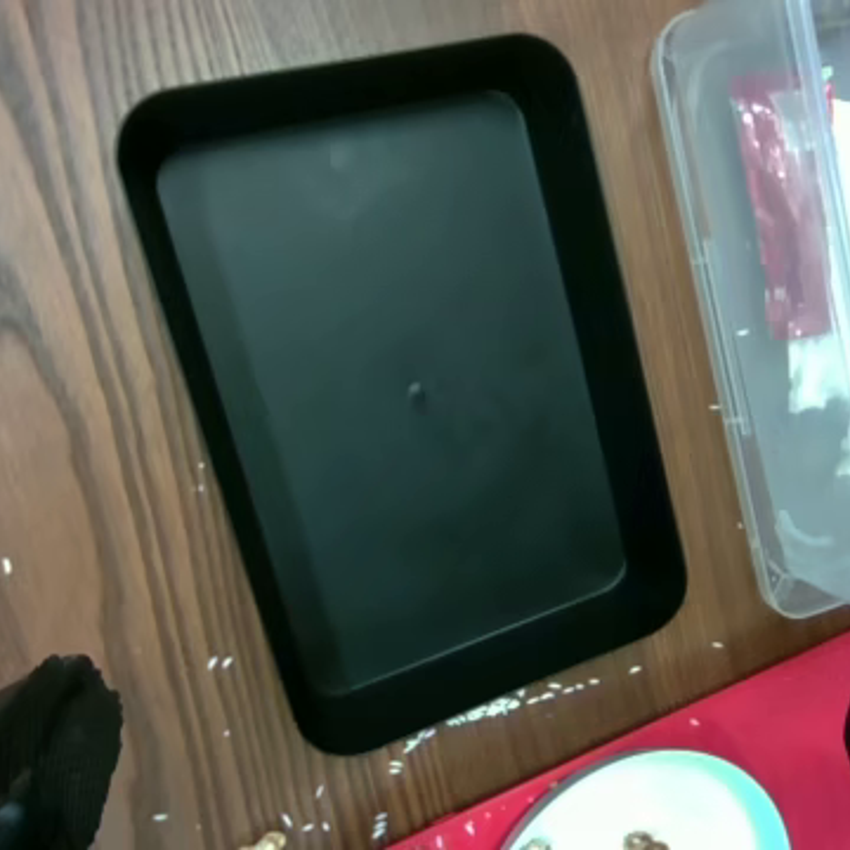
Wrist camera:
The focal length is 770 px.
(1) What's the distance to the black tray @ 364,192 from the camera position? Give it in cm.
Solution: Estimated at 34.1 centimeters.
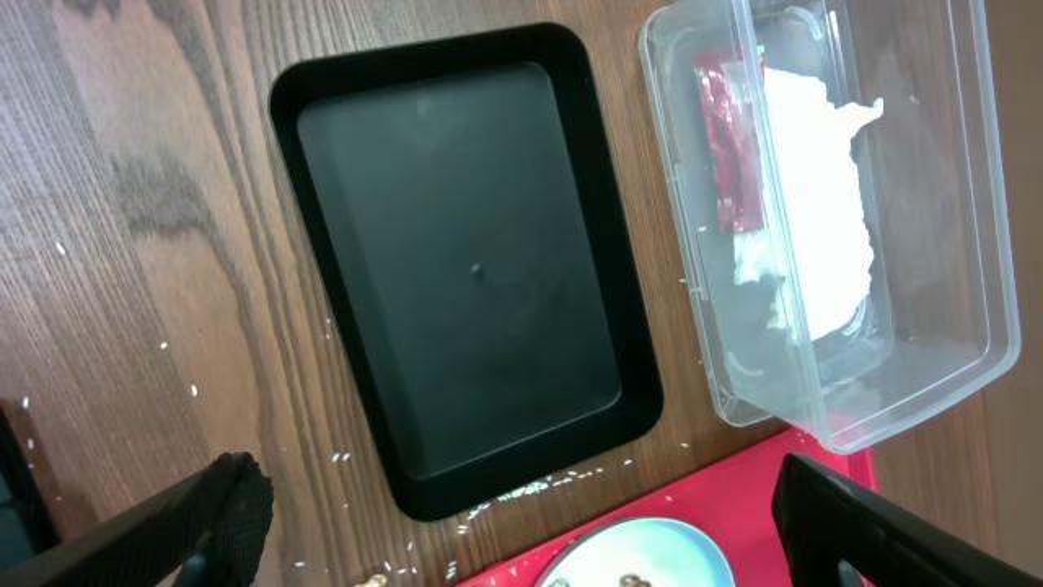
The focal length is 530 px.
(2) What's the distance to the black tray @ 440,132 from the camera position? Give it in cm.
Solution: Estimated at 34.0 centimeters.
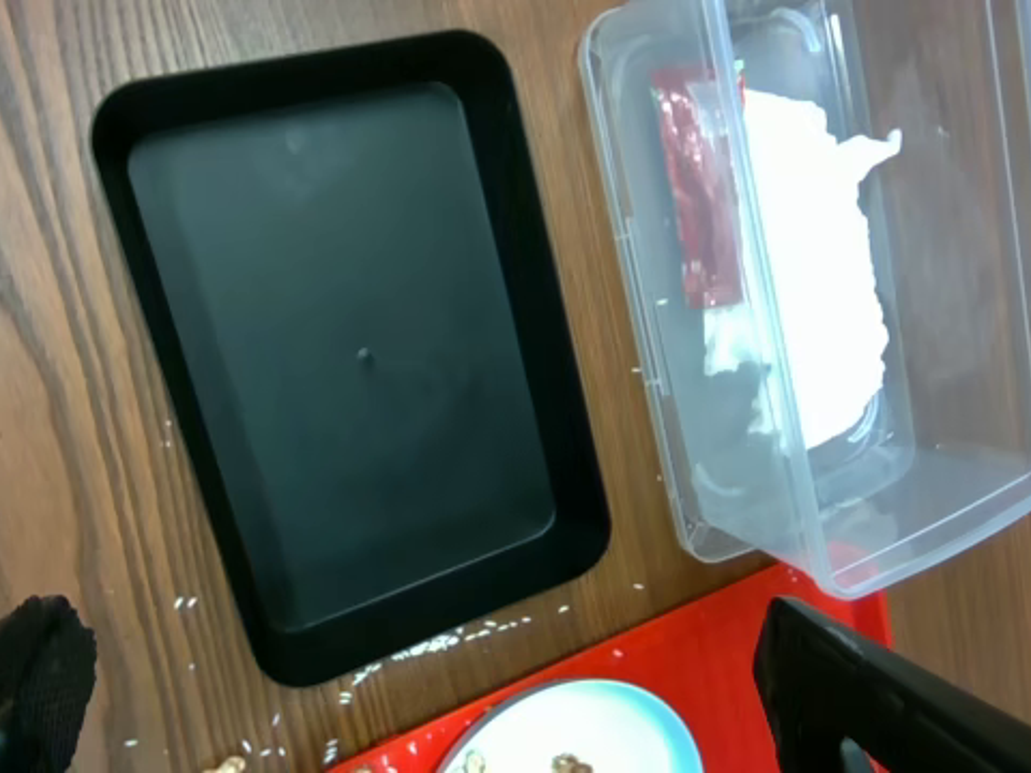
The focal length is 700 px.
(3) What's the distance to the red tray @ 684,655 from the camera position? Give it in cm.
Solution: Estimated at 42.6 centimeters.
